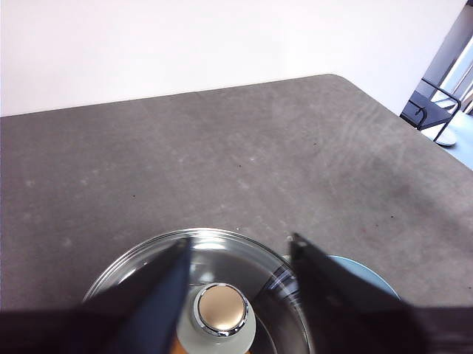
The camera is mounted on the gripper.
What's the approach-axis offset to the point at (215,258) from the fingertips? Tell me briefly.
Estimated 228 mm.

For the point at (215,258), give the up-or-down offset from the gripper's boresight in the wrist image. Tell me briefly.
Should be 161 mm down.

I'm aiming for the point at (215,258): left or right from here? Tell me briefly.
For the point at (215,258), it's left.

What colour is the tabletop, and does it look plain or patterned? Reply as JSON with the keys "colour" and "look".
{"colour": "dark grey", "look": "plain"}

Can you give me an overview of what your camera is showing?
I am looking at a dark table with a round metal container near the bottom of the view, holding a white round object with a tan top. Part of something round and blue shows behind the container, and blurry dark shapes in front are probably my gripper fingers. Beyond the table there is a pale background with a dark metal frame off to the right.

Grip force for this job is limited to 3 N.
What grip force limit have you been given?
3 N

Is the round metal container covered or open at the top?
It is open at the top.

